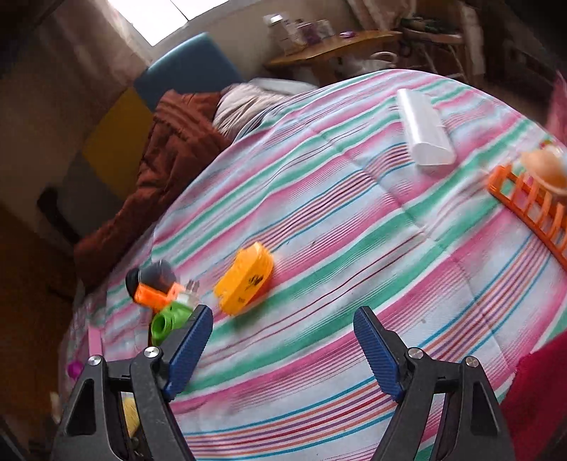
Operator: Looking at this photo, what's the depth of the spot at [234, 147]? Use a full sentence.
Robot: The estimated depth of the spot at [234, 147] from the camera is 36.4 cm.
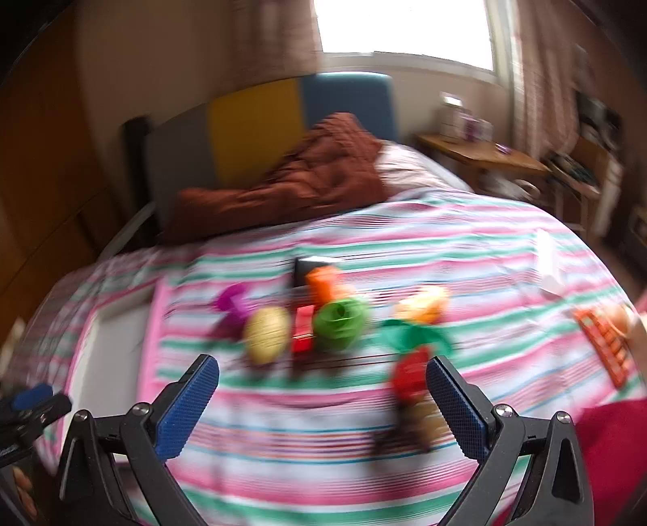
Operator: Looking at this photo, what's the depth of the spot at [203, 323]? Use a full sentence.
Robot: The estimated depth of the spot at [203, 323] from the camera is 30.9 cm.
